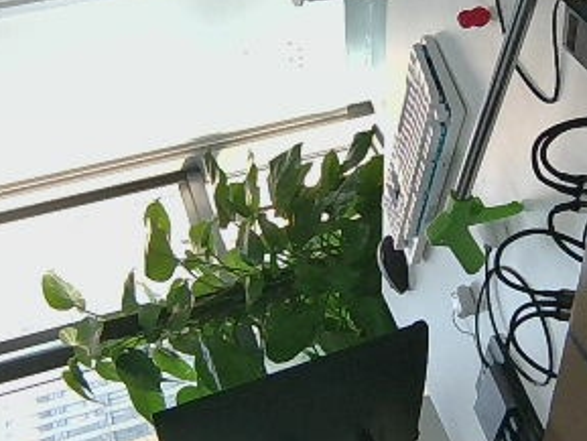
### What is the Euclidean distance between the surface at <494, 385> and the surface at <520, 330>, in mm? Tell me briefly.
The distance from the surface at <494, 385> to the surface at <520, 330> is 140 mm.

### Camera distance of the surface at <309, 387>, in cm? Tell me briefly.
The depth of the surface at <309, 387> is 106.6 cm.

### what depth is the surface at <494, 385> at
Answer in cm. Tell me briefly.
Measured from the camera, the surface at <494, 385> is 123.6 cm away.

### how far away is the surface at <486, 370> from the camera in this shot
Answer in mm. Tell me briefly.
The surface at <486, 370> has a depth from the camera of 1255 mm.

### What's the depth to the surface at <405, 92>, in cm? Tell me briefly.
The surface at <405, 92> is at a depth of 138.9 cm.

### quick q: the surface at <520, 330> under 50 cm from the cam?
No.

